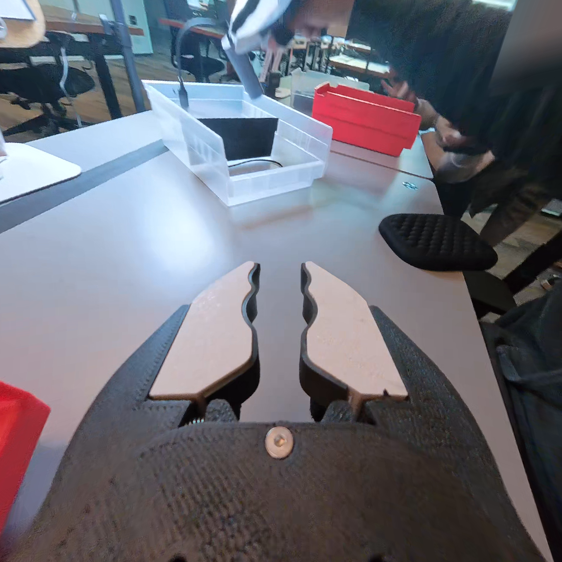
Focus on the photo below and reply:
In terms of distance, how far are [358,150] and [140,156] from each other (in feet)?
1.779

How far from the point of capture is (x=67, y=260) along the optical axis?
0.258 m

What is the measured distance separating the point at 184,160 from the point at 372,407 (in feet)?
1.618

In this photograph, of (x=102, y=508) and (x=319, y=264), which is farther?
(x=319, y=264)

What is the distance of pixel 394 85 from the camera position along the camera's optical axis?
737 mm

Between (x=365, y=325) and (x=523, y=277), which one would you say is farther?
(x=523, y=277)

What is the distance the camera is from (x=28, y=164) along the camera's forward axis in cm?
36.2

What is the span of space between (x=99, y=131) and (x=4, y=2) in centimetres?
22.9

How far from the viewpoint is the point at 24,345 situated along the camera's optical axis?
0.194 metres

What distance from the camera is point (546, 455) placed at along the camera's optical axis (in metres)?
0.189

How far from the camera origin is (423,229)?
383 mm

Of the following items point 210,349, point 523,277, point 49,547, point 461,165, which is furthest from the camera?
point 461,165

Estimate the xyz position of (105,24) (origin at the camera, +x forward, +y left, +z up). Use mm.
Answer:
(533, 396, 579)

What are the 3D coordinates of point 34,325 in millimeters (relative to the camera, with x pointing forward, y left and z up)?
(206, 215, -39)

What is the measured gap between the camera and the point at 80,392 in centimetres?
17.8

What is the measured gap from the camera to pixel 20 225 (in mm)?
282

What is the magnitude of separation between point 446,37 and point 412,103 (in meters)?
0.542
